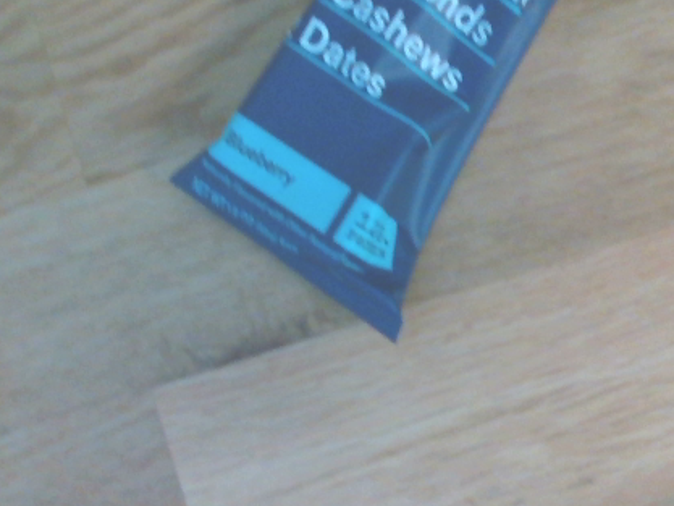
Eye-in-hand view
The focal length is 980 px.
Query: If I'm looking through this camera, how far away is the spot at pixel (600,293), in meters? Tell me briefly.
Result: From the viewpoint of this photo, the spot at pixel (600,293) is 0.222 m away.
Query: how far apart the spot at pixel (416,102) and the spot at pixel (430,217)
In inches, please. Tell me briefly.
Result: The distance from the spot at pixel (416,102) to the spot at pixel (430,217) is 1.0 in.
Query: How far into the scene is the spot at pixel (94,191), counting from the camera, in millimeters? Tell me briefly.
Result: Measured from the camera, the spot at pixel (94,191) is 233 mm away.
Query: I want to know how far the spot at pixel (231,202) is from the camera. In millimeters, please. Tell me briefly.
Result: The spot at pixel (231,202) lies at roughly 219 mm from the camera.
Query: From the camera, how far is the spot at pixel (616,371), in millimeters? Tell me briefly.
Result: Looking through the camera, the spot at pixel (616,371) is about 221 mm away.
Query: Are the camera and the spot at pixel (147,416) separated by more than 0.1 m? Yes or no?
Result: yes
